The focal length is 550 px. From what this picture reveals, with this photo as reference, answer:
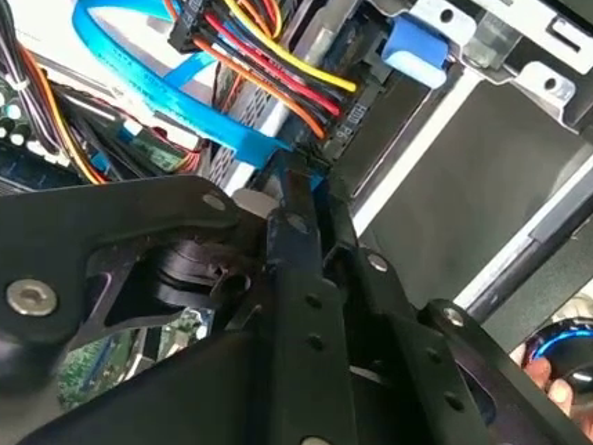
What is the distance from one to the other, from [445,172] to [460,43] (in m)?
0.117

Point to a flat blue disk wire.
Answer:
[152, 89]

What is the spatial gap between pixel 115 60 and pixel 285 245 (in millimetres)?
81

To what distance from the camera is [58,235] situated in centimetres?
7.9

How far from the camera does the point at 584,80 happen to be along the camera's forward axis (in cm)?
14.4

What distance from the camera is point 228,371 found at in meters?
0.078

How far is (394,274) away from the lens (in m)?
0.126

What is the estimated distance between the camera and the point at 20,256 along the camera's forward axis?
0.072 metres

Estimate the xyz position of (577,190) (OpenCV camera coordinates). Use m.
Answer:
(0.078, -0.009, 0.157)

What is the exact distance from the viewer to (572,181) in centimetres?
15.7

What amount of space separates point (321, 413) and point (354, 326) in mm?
45

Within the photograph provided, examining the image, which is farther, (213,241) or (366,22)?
(366,22)

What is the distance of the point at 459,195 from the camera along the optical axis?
23.4 centimetres

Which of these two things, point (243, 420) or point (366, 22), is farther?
point (366, 22)

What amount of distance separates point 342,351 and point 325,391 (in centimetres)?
1.0

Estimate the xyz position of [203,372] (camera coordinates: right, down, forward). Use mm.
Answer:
(-13, 21, 75)

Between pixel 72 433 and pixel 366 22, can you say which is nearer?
pixel 72 433

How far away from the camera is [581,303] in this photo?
416mm
